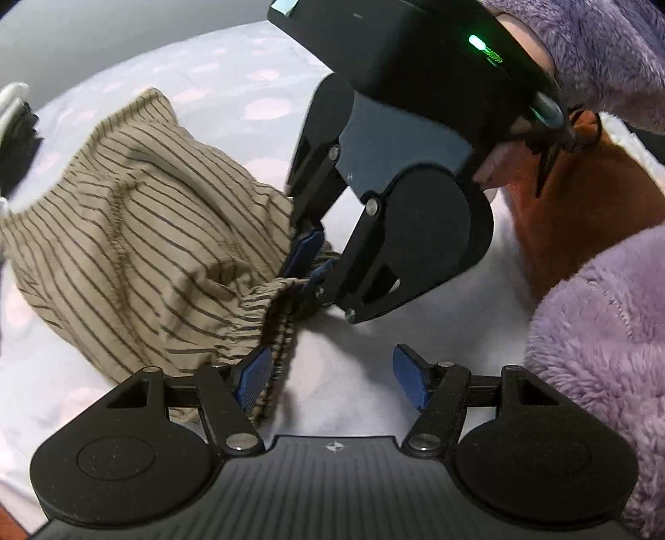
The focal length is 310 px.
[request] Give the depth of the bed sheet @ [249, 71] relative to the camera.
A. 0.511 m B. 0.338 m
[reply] A.
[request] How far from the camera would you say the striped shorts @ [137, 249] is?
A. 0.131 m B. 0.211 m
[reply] B.
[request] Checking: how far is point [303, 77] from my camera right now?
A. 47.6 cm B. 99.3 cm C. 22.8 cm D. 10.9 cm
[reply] A.
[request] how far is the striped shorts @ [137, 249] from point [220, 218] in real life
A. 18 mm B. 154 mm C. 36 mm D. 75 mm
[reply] D.
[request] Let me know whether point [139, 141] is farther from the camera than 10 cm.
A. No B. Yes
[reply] B.
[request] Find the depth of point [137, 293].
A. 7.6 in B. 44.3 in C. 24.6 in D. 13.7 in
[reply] A.
